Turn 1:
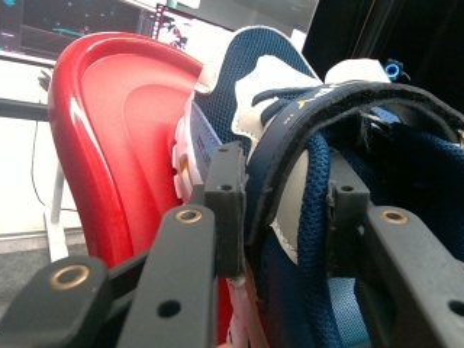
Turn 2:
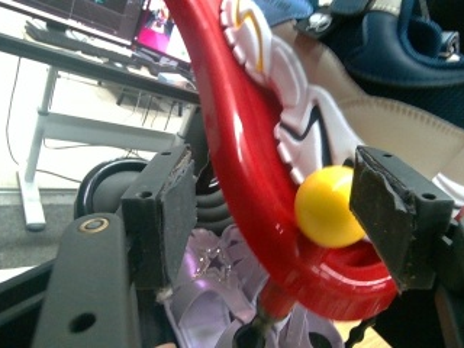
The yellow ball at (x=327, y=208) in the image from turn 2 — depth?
Approximately 11.5 centimeters.
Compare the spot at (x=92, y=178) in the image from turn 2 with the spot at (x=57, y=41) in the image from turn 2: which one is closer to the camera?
The spot at (x=92, y=178) in the image from turn 2.
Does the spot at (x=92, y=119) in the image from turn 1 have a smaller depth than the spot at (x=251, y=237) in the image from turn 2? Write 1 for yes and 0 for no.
0
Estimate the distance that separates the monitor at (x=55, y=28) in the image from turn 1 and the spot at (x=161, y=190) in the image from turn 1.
Approximately 141.8 centimeters.
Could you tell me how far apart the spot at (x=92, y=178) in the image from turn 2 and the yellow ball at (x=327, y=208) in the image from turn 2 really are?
Approximately 25.4 centimeters.
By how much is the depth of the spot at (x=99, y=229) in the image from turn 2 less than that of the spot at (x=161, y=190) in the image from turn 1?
8.9 centimeters.
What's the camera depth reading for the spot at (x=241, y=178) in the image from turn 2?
Approximately 13.9 centimeters.
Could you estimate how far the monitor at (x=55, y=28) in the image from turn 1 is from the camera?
Approximately 128.0 centimeters.
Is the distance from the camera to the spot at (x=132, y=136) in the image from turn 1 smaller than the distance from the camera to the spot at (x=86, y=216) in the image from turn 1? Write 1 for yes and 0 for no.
0
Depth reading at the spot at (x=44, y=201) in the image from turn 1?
Approximately 175.2 centimeters.
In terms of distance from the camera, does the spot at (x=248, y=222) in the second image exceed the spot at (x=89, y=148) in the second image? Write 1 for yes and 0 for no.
0
